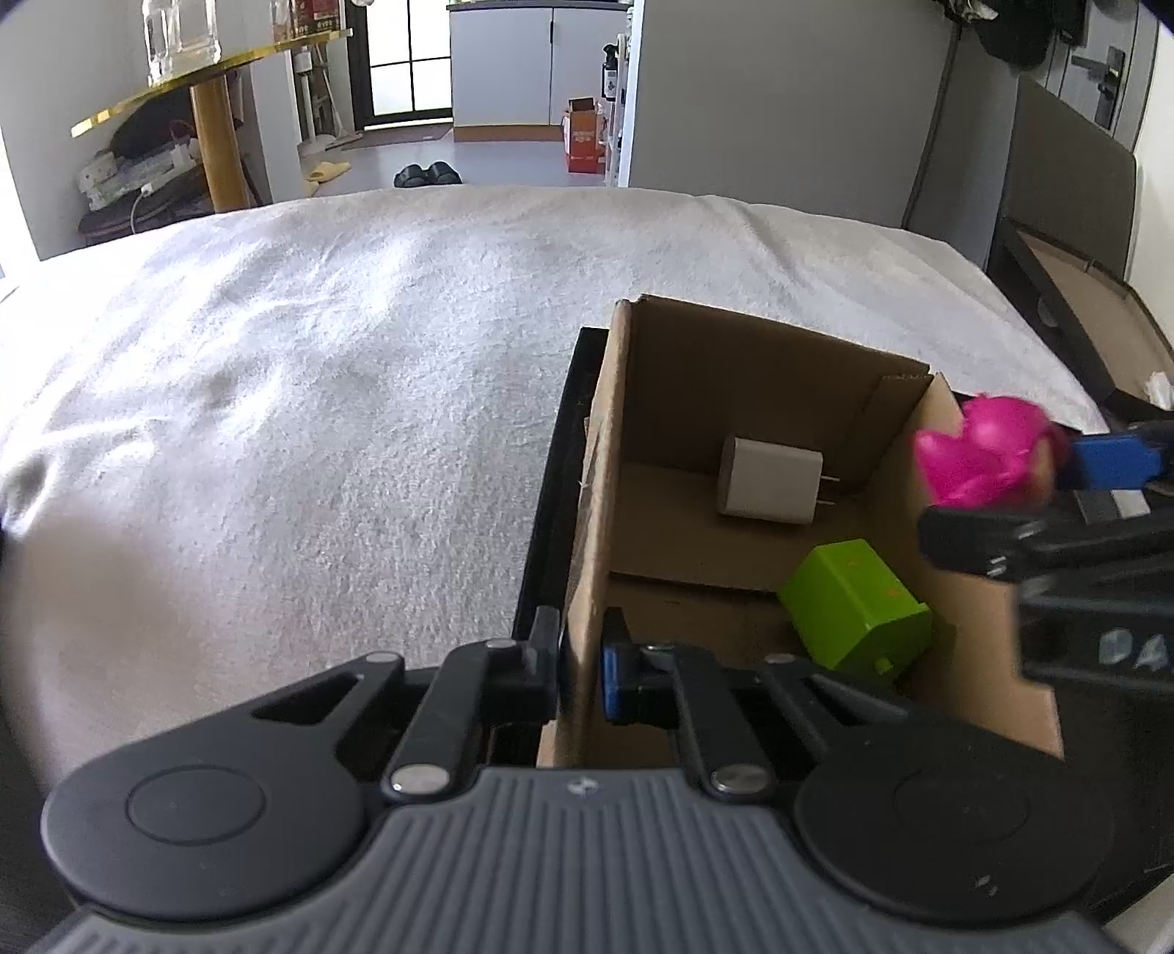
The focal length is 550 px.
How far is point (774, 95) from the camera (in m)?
1.156
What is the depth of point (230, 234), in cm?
53.8
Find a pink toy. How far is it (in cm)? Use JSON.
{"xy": [980, 452], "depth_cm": 12.6}
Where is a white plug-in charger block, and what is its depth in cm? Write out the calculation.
Location: (769, 479)
Opposite edges: (763, 520), (775, 443)
Span in the image = sqrt((775 - 763)^2 + (520 - 443)^2) = 78 px
Real span ≈ 3.6 cm
Depth = focal length * real span / span in the image = 550 * 3.6 / 78 = 25.4 cm
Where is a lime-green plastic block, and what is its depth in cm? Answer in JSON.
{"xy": [855, 606], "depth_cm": 17.6}
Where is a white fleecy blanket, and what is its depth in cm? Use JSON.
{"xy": [331, 382], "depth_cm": 33.2}
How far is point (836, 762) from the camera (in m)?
0.058
